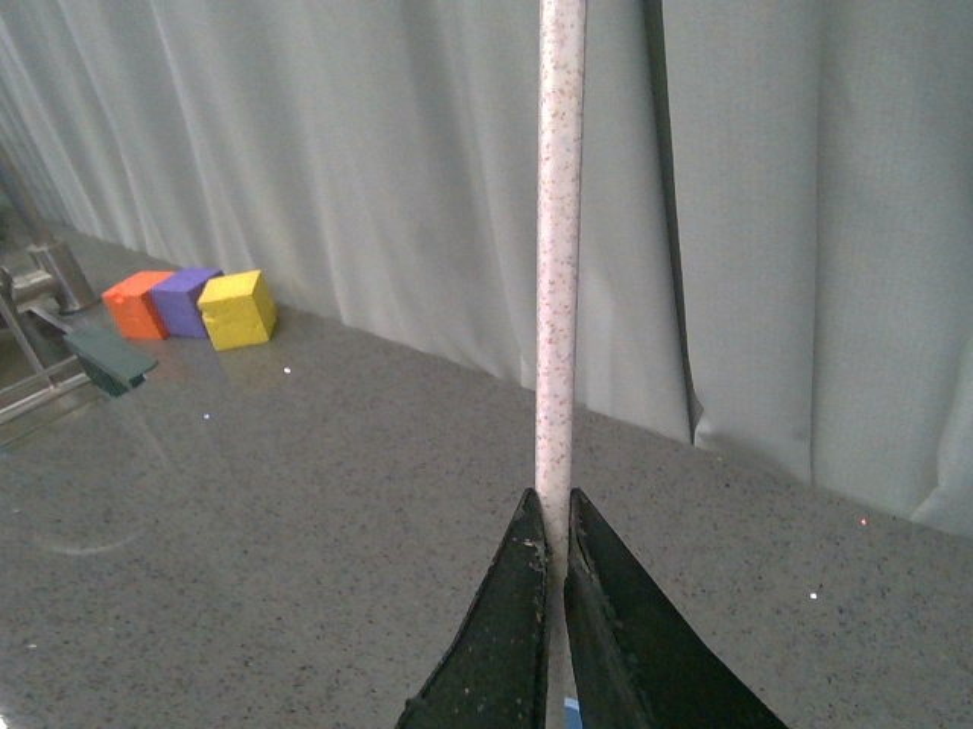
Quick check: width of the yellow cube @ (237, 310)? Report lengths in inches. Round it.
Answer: I'd put it at 3 inches.
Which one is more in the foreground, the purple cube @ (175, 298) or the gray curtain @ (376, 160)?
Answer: The gray curtain sits closer.
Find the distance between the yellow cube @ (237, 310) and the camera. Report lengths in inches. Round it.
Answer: It's 26 inches away.
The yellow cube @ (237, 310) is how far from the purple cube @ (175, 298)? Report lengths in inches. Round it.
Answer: Estimated: 3 inches.
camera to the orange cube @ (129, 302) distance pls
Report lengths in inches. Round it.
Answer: That's 27 inches.
